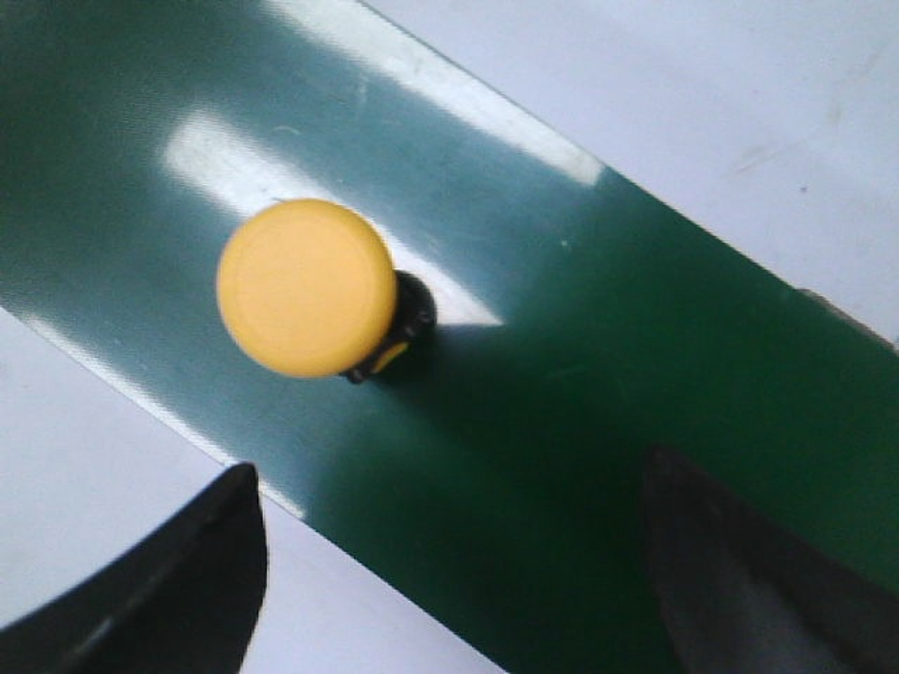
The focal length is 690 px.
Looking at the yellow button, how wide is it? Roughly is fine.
~3 centimeters
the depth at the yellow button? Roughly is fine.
~12 centimeters
